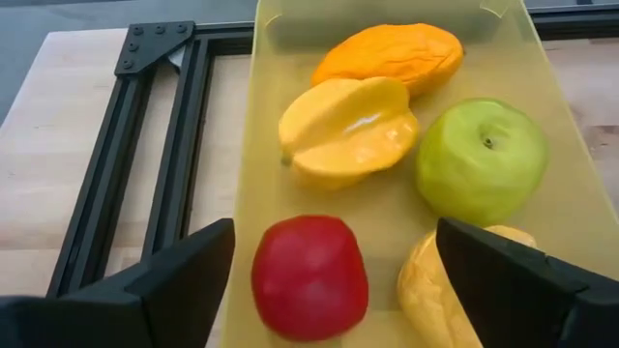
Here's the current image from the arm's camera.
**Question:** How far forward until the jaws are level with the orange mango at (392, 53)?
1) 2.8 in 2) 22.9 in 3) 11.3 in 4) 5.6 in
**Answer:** 4

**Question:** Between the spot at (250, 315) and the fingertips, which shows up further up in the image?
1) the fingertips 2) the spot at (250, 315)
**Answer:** 1

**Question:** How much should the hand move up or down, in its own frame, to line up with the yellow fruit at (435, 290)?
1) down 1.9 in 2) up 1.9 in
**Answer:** 1

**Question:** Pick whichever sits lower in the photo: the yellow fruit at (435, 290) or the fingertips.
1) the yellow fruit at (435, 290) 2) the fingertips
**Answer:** 1

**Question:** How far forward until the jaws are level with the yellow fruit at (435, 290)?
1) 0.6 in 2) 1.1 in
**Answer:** 2

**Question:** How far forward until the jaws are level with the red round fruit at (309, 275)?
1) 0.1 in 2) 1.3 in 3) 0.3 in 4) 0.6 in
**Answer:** 2

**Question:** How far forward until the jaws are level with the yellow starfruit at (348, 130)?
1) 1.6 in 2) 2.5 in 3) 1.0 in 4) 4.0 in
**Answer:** 4

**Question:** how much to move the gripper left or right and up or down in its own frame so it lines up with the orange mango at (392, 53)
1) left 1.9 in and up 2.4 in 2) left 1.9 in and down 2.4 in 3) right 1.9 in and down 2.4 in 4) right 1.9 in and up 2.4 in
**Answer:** 4

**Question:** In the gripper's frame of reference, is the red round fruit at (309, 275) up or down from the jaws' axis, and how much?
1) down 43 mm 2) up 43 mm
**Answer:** 1

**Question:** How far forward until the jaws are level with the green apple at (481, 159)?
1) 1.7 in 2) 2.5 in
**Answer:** 2

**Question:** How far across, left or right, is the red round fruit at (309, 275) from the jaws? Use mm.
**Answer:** left 11 mm

